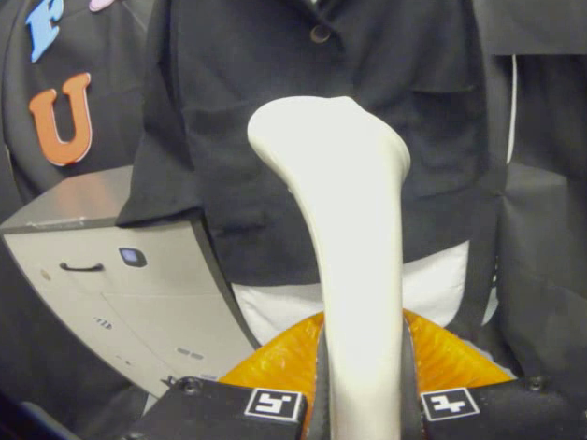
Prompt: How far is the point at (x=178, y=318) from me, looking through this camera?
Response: about 49.0 centimetres

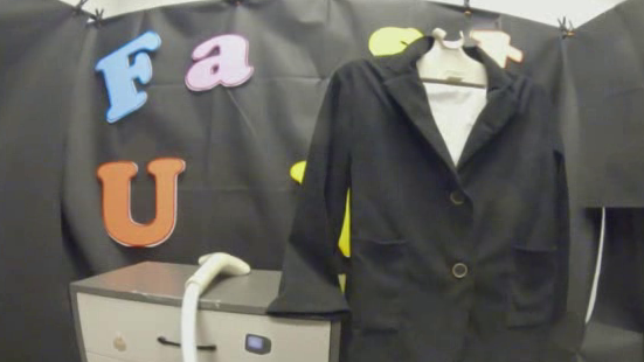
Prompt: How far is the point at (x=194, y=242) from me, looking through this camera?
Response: about 102.1 centimetres

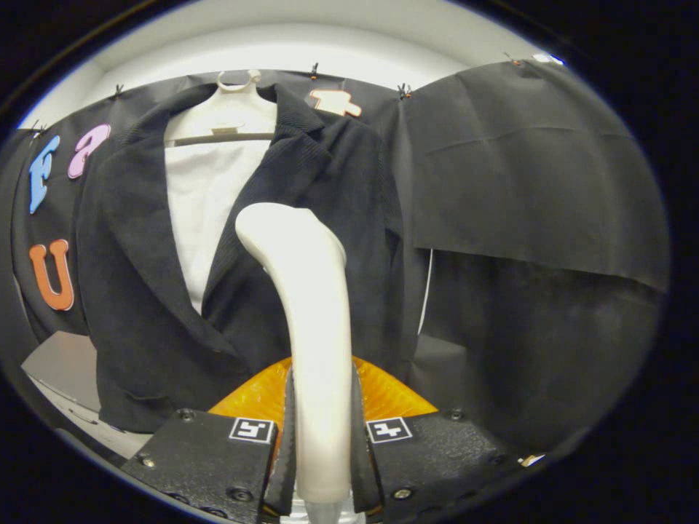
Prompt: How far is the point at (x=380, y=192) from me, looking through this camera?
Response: about 26.0 centimetres

